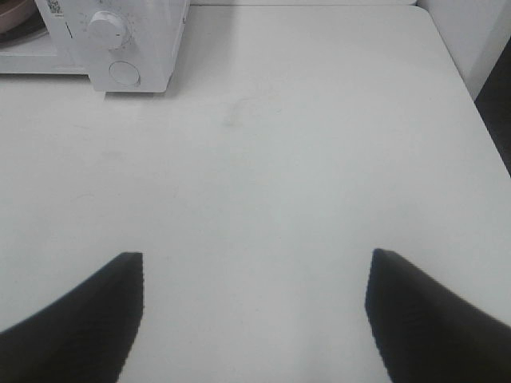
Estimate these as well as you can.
- Shift the hand to face the microwave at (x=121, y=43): how much over and up or down?
- Left by 138 mm, up by 51 mm.
